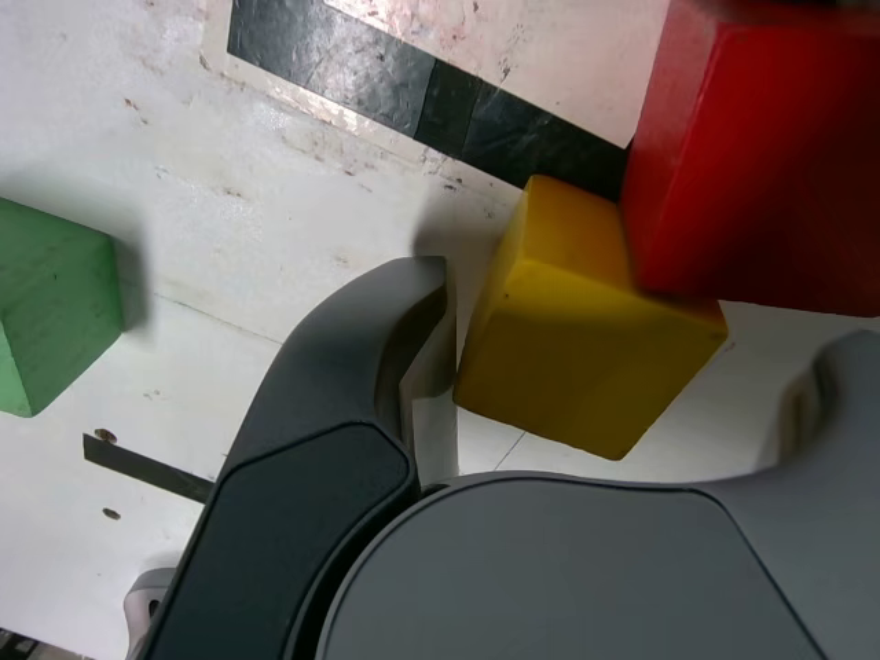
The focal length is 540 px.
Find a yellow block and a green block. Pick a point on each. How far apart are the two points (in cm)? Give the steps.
Yellow block: pixel (575, 358), depth ≈ 10.2 cm
Green block: pixel (59, 282), depth ≈ 14.1 cm
Offset across the image ≈ 12.7 cm
Depth offset = 14.1 - 10.2 = 3.9 cm
Distance = √(offset across the image² + depth offset²) = √(12.7² + 3.9²) = 13.3 cm
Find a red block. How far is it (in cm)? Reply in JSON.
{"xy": [750, 202], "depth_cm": 8.0}
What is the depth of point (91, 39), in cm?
12.1
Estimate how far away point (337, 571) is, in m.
0.061
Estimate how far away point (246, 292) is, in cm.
15.9
